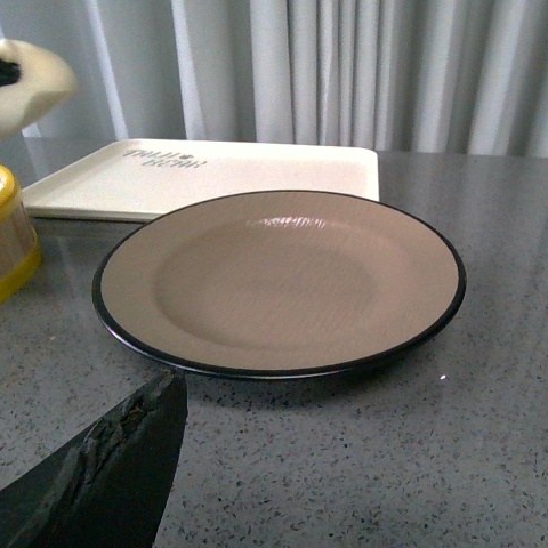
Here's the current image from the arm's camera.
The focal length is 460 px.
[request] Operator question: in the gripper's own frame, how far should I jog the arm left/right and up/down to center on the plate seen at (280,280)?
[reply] left by 4.2 centimeters, down by 9.6 centimeters
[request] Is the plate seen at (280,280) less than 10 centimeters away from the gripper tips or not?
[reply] no
